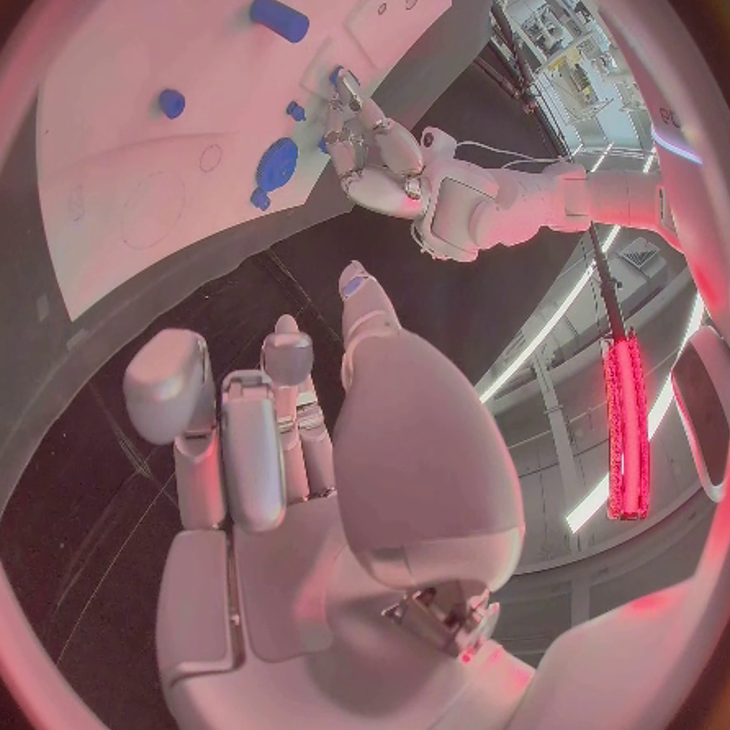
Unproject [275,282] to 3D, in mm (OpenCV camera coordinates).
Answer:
(-345, -260, 792)

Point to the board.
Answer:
[112,251]

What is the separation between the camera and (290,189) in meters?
0.296

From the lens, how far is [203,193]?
0.501ft

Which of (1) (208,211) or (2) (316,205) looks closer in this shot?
(1) (208,211)

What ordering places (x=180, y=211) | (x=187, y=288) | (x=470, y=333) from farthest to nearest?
(x=470, y=333), (x=187, y=288), (x=180, y=211)

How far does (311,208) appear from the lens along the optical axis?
17.07 inches

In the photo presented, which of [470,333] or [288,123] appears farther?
[470,333]

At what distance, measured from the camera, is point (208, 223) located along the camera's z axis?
188 mm

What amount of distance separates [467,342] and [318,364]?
755mm

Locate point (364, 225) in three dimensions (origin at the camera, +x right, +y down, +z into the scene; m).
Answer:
(0.002, -0.428, 0.780)

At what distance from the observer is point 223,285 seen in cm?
62.7

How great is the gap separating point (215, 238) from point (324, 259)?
61.9 centimetres

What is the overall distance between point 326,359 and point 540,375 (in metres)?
2.425

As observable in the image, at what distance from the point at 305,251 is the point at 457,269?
656 millimetres

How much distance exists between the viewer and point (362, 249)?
82.1 cm

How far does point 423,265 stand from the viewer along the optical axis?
88.4cm

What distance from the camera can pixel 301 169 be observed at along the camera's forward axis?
27.9cm
